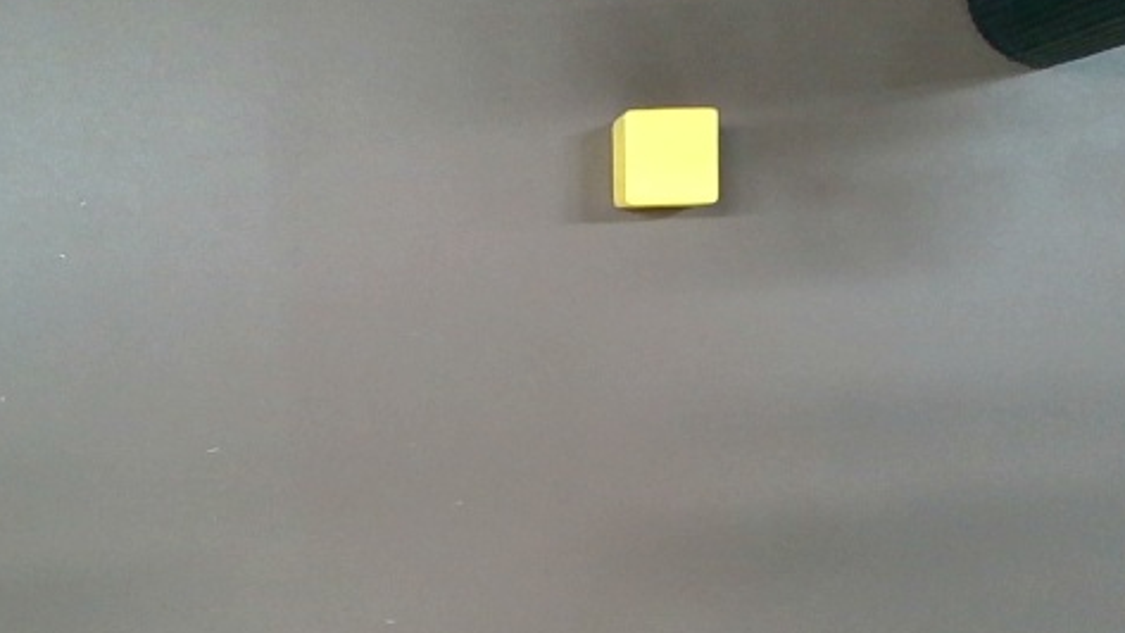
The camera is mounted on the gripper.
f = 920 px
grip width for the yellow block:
54 millimetres
